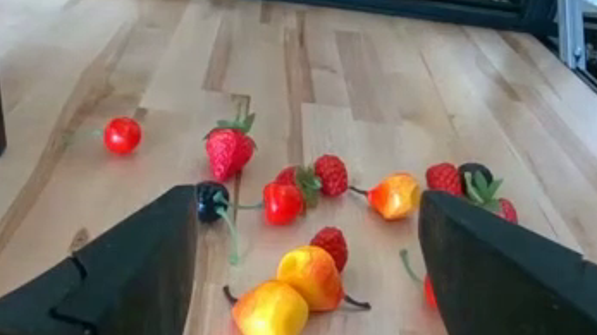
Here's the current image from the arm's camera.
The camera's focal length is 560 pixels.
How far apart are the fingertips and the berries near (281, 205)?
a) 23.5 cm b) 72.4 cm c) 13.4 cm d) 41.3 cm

a

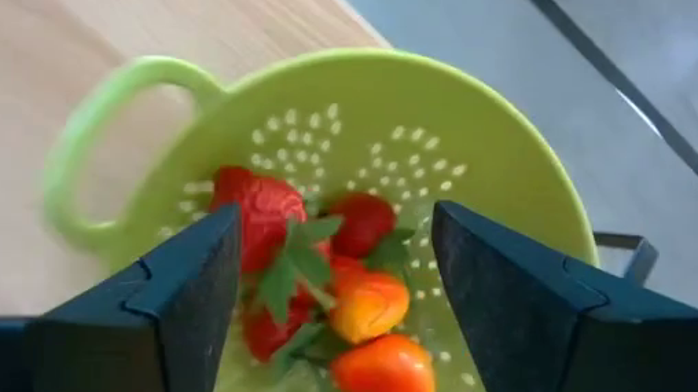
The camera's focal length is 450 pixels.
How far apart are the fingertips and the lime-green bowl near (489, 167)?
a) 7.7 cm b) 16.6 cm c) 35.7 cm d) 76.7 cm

a

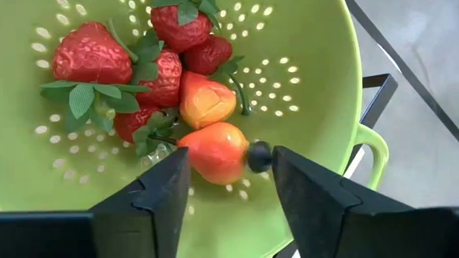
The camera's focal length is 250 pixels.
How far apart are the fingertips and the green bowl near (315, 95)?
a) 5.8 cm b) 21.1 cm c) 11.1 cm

a

